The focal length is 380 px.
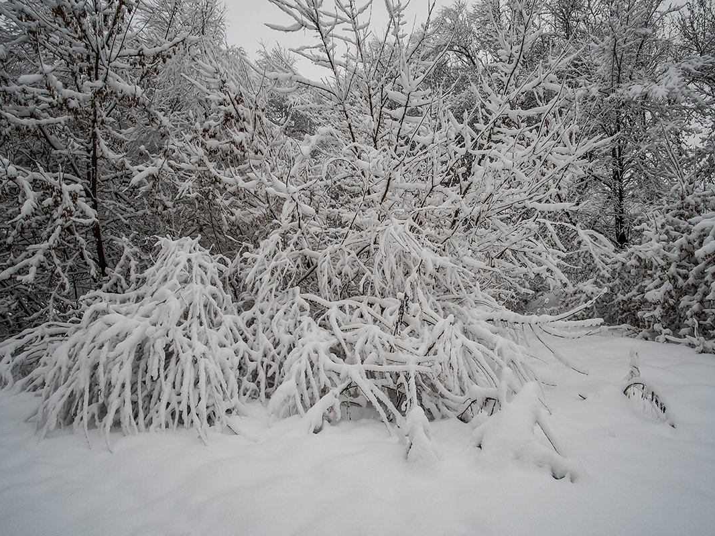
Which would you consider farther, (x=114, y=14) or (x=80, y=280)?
(x=80, y=280)

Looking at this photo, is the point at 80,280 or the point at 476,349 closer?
the point at 476,349

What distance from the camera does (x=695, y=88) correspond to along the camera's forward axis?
21.4 feet

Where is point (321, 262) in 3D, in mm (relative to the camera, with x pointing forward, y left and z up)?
(2985, 278, 44)

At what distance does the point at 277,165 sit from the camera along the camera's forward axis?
315 cm

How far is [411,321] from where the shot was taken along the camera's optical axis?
8.71 ft

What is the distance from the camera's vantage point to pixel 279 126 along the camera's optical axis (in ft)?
13.7

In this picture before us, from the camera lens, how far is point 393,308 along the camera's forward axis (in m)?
2.76

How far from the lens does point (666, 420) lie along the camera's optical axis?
6.47 ft

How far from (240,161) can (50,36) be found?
1.98m

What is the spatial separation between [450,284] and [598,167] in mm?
5597

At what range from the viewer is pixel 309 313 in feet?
10.3

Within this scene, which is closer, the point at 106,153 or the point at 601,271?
the point at 106,153

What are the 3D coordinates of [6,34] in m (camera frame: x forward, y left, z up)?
(4.43, 4.00, 2.66)

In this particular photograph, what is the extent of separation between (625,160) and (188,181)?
7229 mm

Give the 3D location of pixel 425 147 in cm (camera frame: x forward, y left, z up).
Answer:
(364, -66, 117)

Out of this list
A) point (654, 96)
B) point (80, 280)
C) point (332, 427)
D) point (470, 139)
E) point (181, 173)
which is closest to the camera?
point (332, 427)

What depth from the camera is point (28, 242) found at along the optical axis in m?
4.14

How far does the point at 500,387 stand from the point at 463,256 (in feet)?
4.03

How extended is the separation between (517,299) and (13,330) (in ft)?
21.0

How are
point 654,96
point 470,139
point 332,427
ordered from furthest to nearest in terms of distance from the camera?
point 654,96
point 470,139
point 332,427

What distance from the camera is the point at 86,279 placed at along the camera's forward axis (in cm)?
475

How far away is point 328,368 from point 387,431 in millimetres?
494
